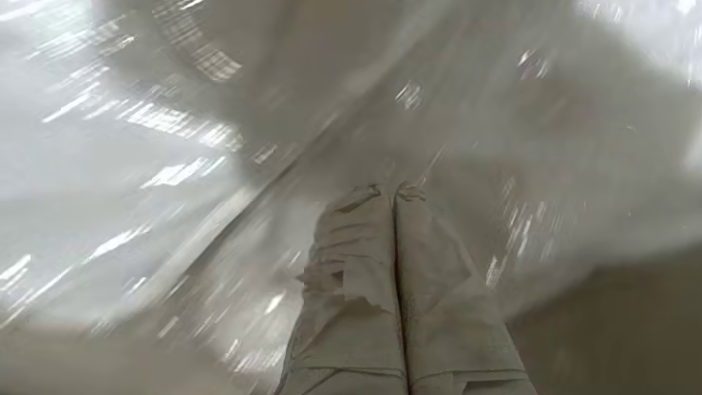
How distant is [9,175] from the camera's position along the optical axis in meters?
0.204

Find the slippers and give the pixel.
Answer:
(40, 181)

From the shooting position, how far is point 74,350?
27.6 cm

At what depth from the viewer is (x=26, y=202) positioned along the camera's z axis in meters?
0.211

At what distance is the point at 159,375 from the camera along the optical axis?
0.288m
